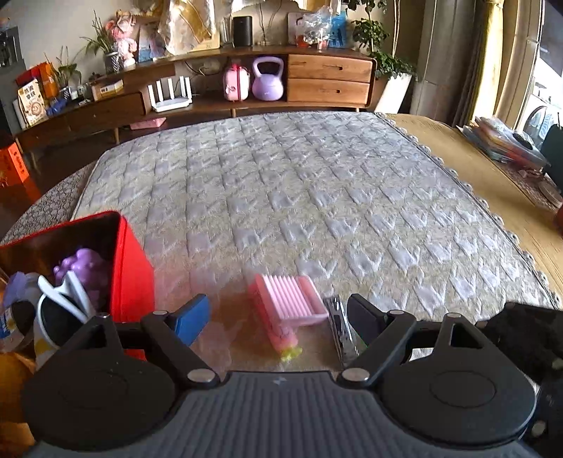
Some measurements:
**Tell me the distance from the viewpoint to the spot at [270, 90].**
132.9cm

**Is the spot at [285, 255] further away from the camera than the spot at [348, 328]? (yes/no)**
yes

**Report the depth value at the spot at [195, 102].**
143.9cm

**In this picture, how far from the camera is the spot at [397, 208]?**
27.0cm

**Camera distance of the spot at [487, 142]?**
39.8cm

